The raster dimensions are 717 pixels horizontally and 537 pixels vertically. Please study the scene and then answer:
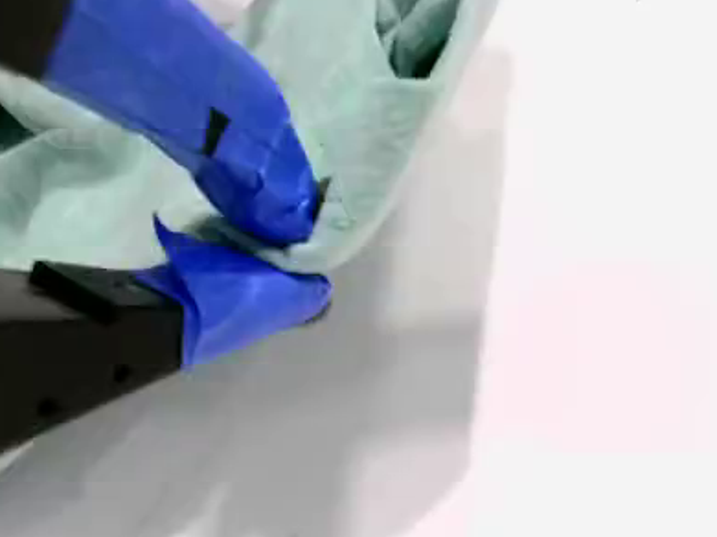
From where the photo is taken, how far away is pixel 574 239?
0.190m

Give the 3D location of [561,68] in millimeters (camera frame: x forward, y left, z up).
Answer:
(215, -55, 60)

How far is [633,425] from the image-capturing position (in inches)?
6.53

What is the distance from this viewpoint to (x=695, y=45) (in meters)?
0.208

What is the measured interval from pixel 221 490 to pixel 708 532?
4.12 inches

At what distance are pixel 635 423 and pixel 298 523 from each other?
0.077m

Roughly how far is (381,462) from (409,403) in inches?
0.62

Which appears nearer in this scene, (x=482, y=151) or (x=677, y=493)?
(x=677, y=493)

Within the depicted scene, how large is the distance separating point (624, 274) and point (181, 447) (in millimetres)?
114

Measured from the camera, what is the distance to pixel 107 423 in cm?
19.8

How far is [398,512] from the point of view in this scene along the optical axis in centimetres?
17.0

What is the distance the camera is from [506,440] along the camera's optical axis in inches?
6.74

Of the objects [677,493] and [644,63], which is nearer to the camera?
[677,493]

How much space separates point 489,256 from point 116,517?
0.111 meters

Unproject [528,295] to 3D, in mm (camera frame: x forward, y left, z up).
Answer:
(186, -41, -7)

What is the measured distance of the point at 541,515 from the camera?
0.162 metres

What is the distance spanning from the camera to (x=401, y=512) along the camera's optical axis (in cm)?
17.0

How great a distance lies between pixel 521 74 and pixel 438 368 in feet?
0.312

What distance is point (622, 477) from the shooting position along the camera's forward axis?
0.161m

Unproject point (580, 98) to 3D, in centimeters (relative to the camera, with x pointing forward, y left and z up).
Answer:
(20.9, -5.9, 5.0)

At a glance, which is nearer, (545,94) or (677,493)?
(677,493)
